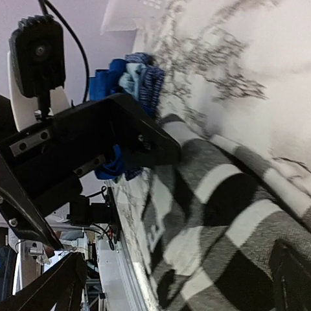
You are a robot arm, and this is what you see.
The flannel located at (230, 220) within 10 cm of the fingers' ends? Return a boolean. true
